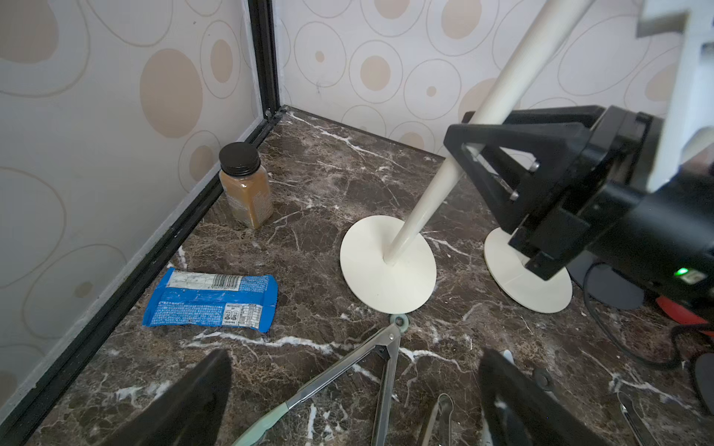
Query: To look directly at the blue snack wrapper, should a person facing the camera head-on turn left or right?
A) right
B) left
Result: A
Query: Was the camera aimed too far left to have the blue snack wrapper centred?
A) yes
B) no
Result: B
